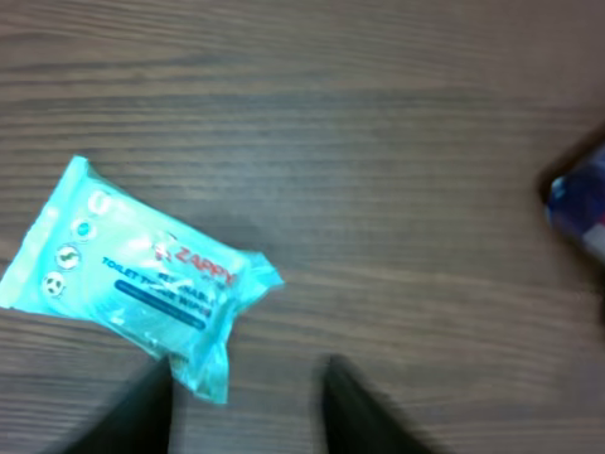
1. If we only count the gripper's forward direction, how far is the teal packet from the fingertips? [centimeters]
Counting only the direction the gripper points, the teal packet is ahead of the jaw tips by 11.1 centimeters.
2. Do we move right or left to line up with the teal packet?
From the hand's current position, the teal packet is to the left.
